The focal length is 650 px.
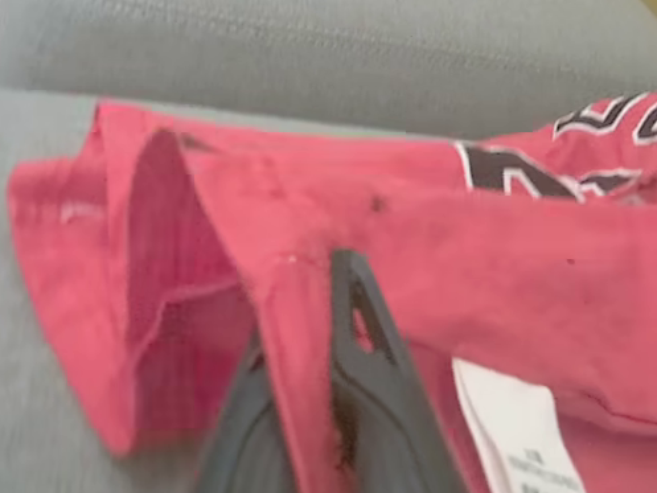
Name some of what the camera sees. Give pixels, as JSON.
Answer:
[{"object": "white tag", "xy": [528, 450]}]

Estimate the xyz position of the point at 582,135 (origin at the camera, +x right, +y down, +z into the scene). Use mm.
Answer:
(113, -50, 287)

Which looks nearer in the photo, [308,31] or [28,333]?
[28,333]

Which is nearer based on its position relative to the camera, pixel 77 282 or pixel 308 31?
pixel 77 282

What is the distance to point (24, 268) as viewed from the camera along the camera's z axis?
0.602ft

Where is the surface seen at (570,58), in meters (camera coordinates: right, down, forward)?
(0.183, -0.143, 0.484)

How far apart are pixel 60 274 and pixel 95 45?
0.259 metres

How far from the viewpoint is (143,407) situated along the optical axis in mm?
159

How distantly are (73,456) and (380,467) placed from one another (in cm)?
11.0

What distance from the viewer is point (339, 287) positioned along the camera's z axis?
91 mm

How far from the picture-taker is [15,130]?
0.236 metres

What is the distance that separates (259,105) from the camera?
426mm

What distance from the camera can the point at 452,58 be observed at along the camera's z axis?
0.453 m

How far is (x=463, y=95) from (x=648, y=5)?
336 mm

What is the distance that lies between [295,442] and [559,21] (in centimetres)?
50.2

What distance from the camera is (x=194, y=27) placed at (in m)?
0.400

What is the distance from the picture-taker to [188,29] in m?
0.399

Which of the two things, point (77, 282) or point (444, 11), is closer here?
point (77, 282)
